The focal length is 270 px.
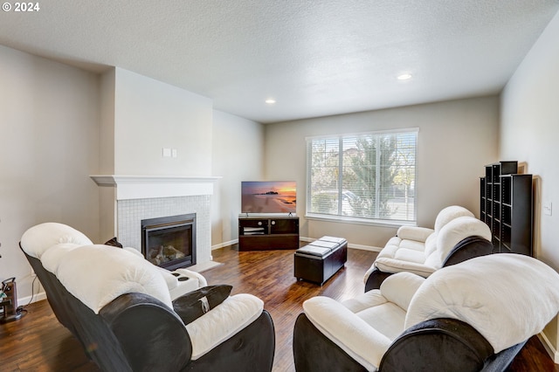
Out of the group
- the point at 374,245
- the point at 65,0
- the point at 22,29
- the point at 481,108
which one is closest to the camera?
the point at 65,0

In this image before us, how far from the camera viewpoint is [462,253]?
2.15m

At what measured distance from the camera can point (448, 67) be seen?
3131 mm

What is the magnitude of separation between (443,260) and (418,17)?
2033 millimetres

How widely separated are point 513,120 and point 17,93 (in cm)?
566

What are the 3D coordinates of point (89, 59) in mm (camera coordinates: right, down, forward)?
(-2119, -1408, 2992)

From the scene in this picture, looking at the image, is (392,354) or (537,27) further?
(537,27)

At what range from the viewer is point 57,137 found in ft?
10.2

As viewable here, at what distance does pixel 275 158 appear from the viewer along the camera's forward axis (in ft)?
20.6

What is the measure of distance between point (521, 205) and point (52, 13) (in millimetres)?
4362

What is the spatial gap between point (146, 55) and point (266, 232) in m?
3.53

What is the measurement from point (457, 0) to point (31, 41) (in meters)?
3.77

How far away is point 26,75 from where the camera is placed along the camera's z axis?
288 cm

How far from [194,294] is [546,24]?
3448mm

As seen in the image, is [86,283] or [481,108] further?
[481,108]

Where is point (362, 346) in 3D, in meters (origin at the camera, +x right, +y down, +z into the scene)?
(0.36, 0.70, 1.17)

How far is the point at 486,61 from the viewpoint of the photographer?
117 inches

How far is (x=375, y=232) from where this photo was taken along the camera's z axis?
5105 mm

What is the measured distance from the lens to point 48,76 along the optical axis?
3035 millimetres

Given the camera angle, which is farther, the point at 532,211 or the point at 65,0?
the point at 532,211

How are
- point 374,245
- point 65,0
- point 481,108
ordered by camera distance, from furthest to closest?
point 374,245 → point 481,108 → point 65,0

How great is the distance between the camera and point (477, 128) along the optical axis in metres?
4.26

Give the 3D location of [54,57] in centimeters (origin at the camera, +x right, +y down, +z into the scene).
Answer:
(-248, -142, 295)
